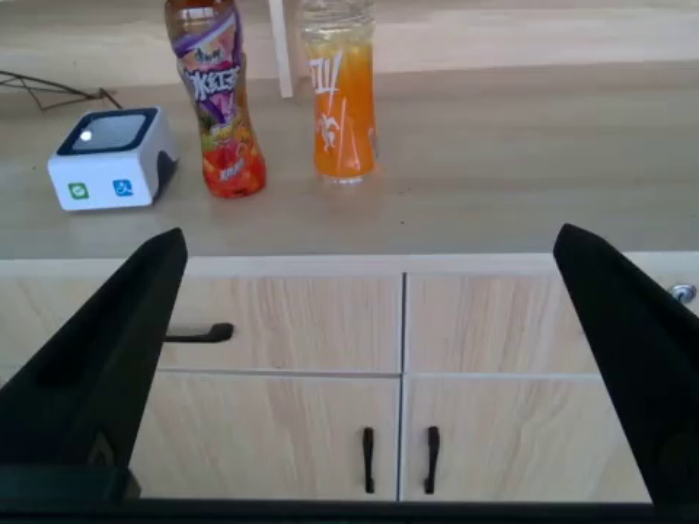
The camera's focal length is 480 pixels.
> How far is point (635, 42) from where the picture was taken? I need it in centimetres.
Depth: 71.7 cm.
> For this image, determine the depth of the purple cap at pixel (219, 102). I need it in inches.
Estimated at 16.4 in.
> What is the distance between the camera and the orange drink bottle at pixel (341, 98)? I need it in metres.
The camera is 0.415 m from the orange drink bottle at pixel (341, 98).
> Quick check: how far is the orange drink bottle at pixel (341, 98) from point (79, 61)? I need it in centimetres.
Around 62.4 cm.
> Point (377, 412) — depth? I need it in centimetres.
Close to 54.6 cm.
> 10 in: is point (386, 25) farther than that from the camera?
Yes
